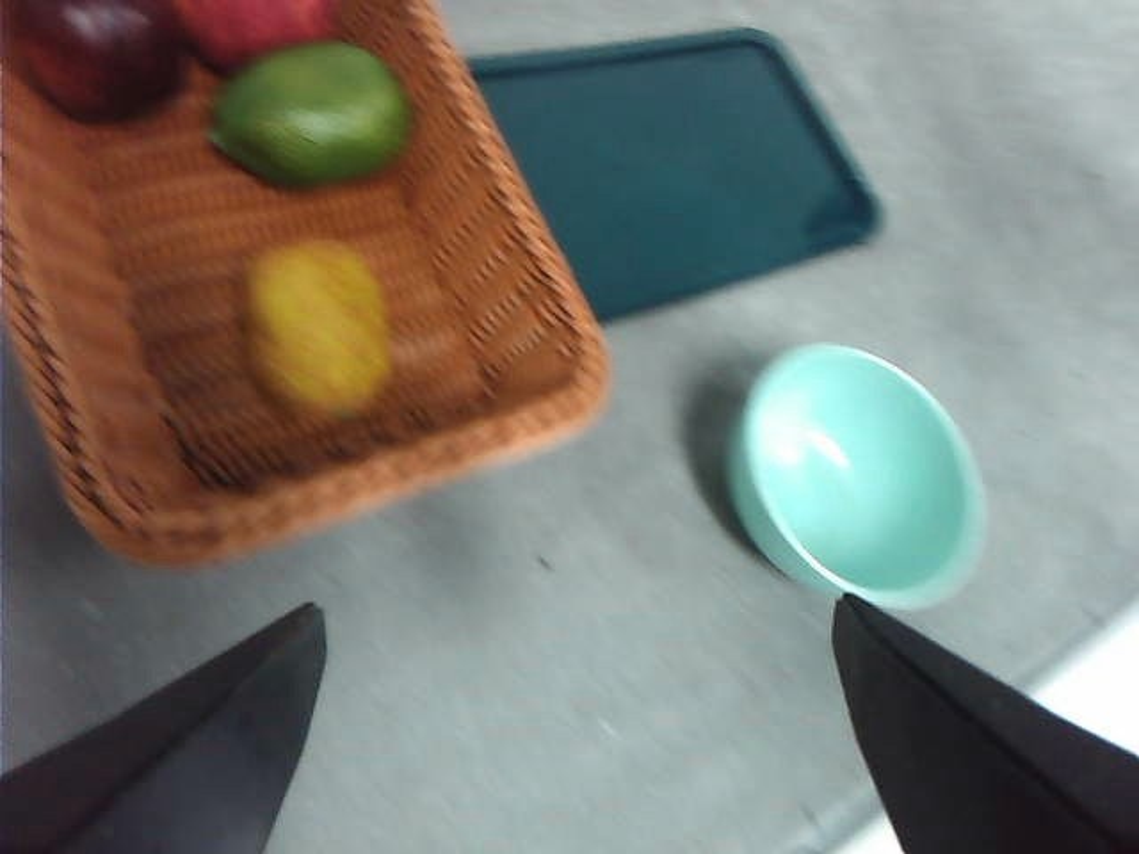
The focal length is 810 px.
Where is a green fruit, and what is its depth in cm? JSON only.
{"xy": [314, 112], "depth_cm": 33.0}
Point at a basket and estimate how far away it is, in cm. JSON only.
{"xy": [534, 338], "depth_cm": 34.7}
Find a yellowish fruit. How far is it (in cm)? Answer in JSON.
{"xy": [319, 328], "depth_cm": 30.1}
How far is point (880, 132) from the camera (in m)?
0.548
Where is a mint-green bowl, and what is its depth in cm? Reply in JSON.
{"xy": [858, 472], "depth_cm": 43.5}
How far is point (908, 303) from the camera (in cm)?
49.8
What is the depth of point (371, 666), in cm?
31.7
